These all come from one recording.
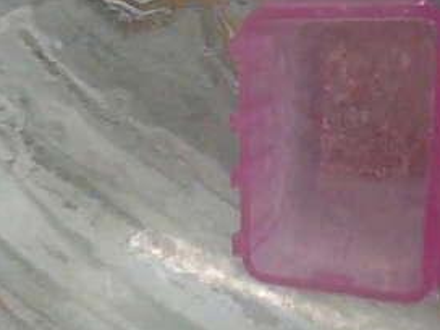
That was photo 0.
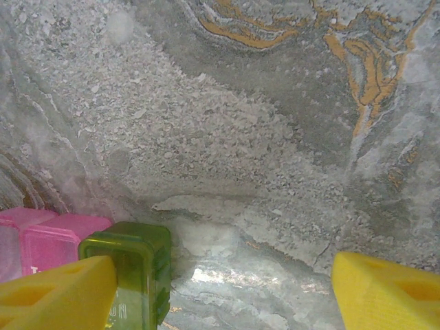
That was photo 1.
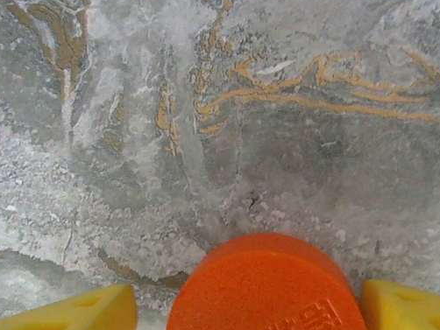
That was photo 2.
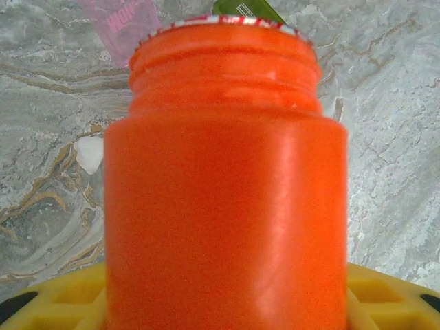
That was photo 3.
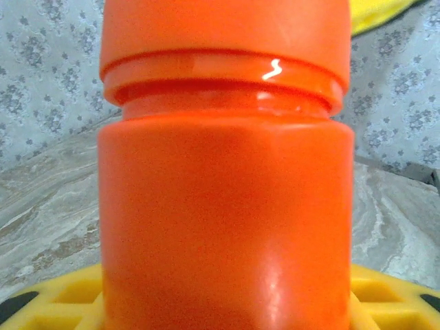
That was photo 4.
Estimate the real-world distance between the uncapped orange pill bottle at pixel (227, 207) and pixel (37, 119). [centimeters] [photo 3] 13cm
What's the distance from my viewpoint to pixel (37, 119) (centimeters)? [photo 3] 14cm
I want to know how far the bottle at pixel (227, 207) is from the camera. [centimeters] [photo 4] 5cm
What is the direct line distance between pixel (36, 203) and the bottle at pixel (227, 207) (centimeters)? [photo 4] 45cm
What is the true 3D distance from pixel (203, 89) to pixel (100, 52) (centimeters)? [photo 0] 2cm
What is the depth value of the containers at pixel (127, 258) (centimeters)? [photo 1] 9cm
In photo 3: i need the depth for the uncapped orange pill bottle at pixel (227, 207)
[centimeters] 5cm
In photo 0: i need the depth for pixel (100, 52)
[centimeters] 12cm
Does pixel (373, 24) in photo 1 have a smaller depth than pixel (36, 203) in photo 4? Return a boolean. true
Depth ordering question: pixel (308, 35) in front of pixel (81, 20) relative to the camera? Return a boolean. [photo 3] false
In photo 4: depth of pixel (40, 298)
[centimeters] 6cm
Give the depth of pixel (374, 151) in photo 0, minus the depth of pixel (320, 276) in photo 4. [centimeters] 5cm
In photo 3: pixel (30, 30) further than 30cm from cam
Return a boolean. false
